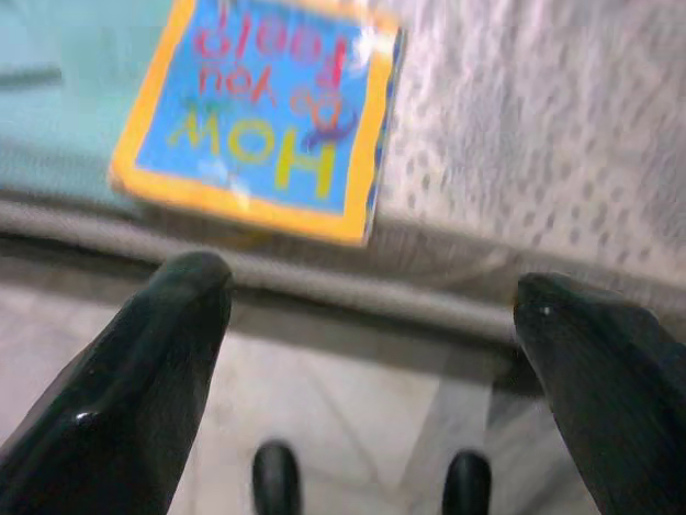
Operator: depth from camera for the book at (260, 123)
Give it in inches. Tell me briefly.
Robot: Close to 12.0 inches.
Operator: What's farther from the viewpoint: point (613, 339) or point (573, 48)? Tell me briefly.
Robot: The farther one is point (573, 48).
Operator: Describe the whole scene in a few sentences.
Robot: A blue book with a yellow-orange border lies upside down to the camera on a surface covered in pale teal and speckled grey-white material. Below the surface's edge is a pale floor with grey areas. Dark gripper fingers reach in from the lower left and right, and two small dark rounded shapes show at the bottom of the slightly blurry image.
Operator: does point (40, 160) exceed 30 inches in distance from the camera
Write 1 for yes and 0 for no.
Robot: 0
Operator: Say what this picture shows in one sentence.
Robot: A blue book with a yellow-orange border and colourful lettering lies near the edge of a fabric-covered surface, with dark gripper fingers in the foreground.
